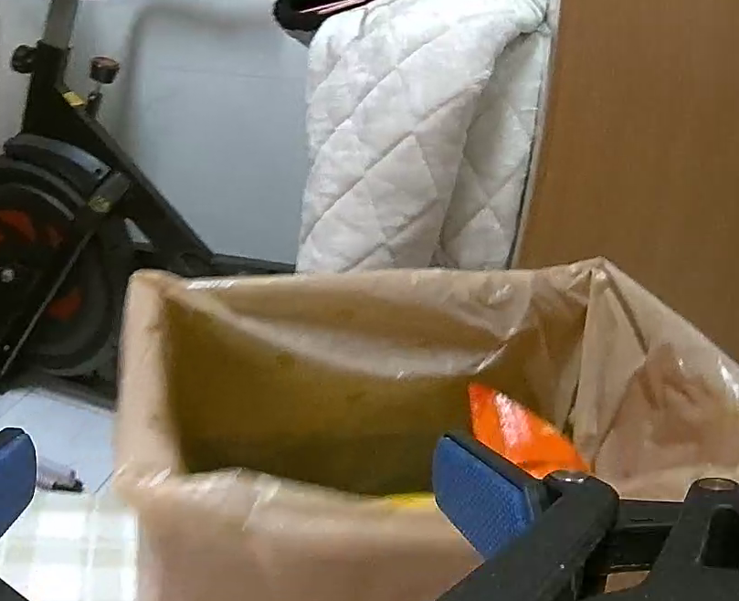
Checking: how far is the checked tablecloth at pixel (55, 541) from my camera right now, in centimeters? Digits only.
39.9
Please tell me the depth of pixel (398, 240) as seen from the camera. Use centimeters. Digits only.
79.8
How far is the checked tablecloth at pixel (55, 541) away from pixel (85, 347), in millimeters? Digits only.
862
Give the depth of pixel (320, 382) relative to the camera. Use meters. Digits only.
0.392
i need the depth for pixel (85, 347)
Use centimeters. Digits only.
119.3
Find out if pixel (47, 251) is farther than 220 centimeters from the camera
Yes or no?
No
